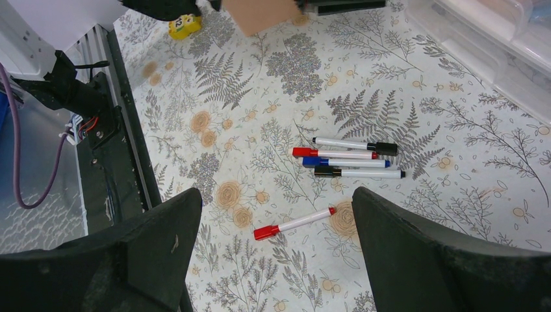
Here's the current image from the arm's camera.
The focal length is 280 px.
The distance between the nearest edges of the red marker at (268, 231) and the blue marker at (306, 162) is 2.0 in.
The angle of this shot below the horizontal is 59°.
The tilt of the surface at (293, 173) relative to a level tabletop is 0°.
